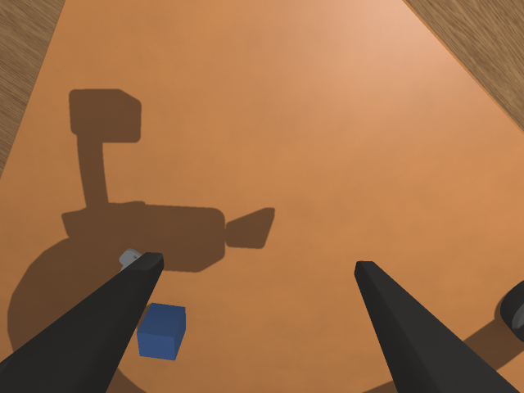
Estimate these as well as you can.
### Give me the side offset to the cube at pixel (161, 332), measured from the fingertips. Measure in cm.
left: 10.3 centimeters

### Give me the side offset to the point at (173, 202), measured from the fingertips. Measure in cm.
left: 8.2 centimeters

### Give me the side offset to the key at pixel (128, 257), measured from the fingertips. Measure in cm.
left: 13.6 centimeters

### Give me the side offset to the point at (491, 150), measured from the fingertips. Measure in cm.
right: 17.7 centimeters

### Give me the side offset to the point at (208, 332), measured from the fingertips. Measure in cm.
left: 6.5 centimeters

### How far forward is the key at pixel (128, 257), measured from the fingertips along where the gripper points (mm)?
about 122 millimeters

